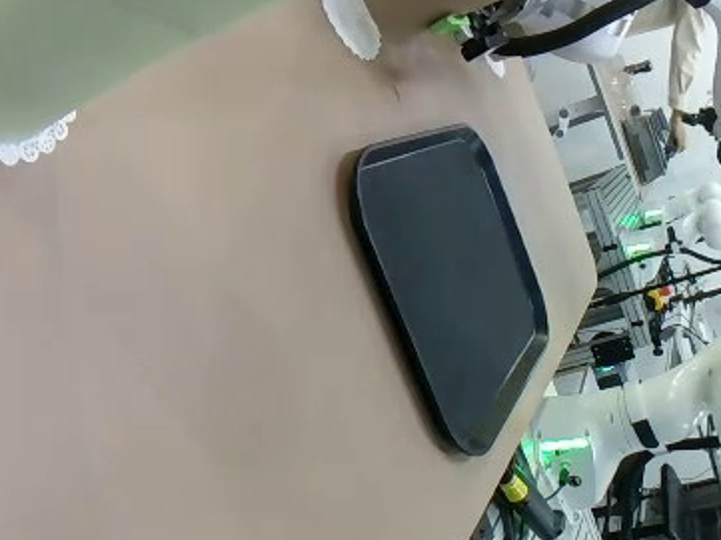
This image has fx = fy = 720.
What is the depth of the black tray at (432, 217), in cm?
69.3
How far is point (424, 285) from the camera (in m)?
0.628
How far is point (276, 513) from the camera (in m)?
0.363
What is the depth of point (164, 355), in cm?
32.1
